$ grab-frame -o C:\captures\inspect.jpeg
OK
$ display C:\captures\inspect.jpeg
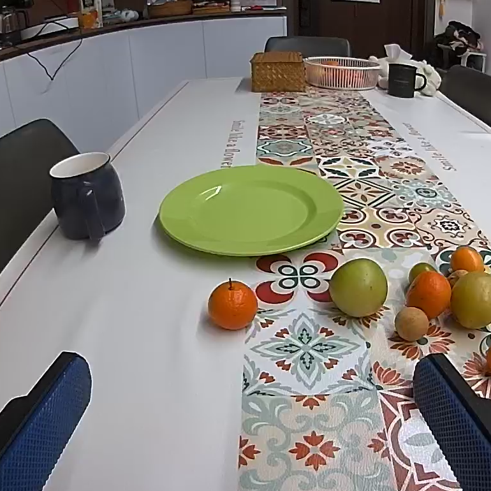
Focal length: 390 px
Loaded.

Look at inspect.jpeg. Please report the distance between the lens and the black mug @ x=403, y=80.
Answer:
About 1020 millimetres.
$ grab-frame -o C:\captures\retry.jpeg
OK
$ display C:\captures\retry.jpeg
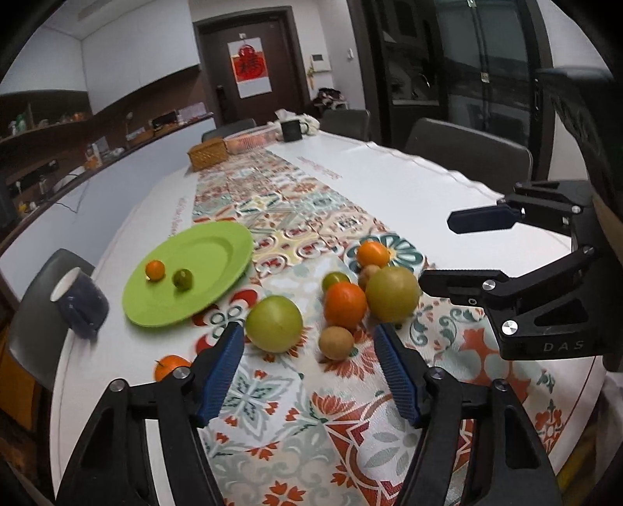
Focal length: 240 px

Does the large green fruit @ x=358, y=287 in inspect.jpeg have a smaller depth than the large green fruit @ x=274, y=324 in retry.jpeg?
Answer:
No.
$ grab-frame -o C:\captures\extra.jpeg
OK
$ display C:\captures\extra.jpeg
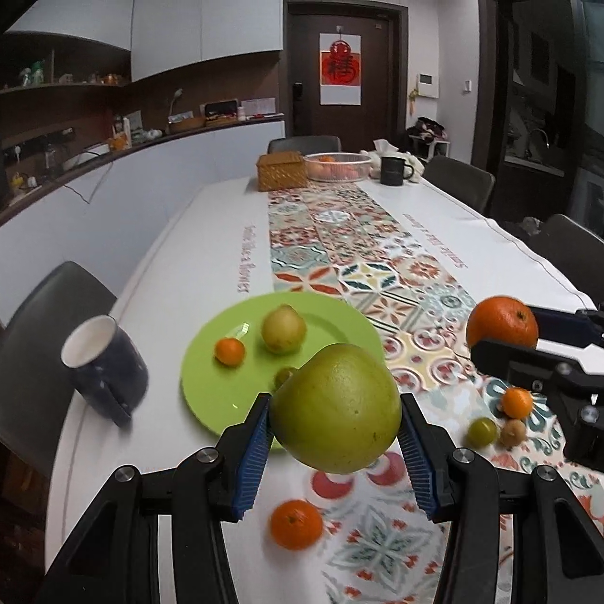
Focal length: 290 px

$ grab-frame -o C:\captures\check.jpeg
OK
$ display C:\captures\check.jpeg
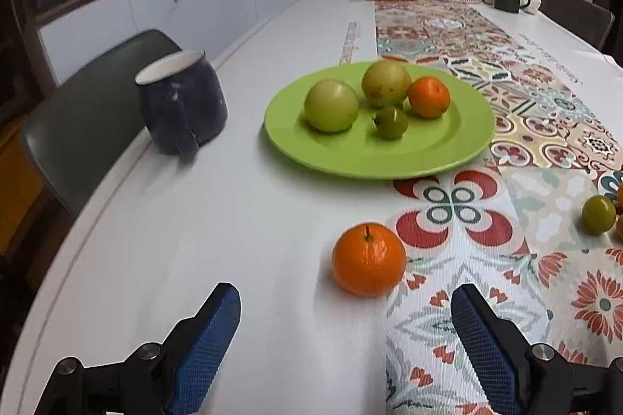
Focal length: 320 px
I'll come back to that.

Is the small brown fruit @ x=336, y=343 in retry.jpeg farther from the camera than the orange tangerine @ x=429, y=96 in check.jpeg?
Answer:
No.
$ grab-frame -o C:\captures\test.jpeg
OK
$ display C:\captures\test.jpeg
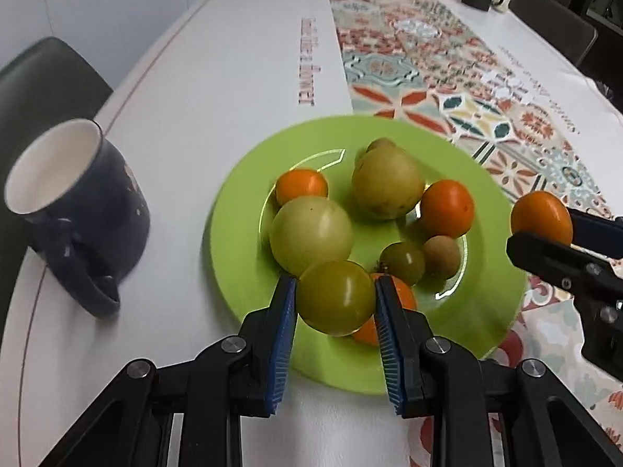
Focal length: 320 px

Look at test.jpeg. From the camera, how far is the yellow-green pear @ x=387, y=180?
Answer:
About 199 millimetres.
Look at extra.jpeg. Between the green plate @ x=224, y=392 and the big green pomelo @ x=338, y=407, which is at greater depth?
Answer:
The green plate.
